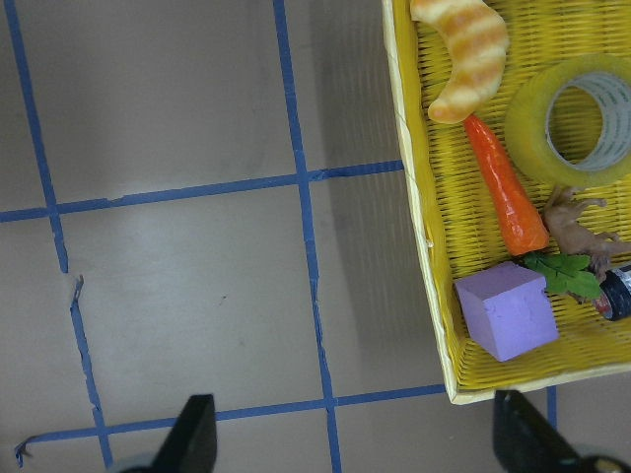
> Please say distance from gripper finger tip until the tape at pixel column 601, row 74. Report lengths in centimetres.
36.4 cm
